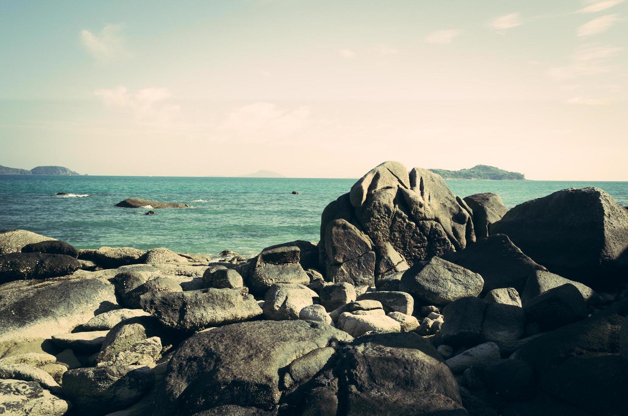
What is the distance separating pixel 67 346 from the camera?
657cm

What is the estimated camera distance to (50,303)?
7.66m

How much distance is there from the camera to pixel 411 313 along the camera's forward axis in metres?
7.54

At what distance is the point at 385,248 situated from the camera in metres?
10.8

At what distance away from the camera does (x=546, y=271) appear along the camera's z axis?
315 inches

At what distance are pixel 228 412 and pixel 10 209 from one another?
38.9 meters

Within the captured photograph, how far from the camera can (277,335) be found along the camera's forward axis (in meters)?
4.88

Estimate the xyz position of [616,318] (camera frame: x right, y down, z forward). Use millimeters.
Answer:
(3361, 1224, 4766)

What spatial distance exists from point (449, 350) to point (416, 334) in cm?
103

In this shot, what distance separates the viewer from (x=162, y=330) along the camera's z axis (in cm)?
643

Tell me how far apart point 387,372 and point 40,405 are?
3815mm

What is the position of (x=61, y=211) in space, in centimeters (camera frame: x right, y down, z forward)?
(-1973, 28, 3347)

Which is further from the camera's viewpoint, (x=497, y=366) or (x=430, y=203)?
(x=430, y=203)

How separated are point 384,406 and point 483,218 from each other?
9.73 m

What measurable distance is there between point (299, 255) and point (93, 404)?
21.5 feet

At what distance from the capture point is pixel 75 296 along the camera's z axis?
7.93 m

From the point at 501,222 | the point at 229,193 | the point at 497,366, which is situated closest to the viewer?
the point at 497,366

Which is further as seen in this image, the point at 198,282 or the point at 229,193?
the point at 229,193

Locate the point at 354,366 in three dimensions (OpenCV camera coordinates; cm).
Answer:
(40, 155, 418)

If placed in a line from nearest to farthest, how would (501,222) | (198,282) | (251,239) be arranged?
1. (198,282)
2. (501,222)
3. (251,239)

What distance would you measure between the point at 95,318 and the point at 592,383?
6893 millimetres

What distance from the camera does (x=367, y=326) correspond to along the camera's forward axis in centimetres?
618

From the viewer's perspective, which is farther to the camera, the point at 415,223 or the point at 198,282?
the point at 415,223
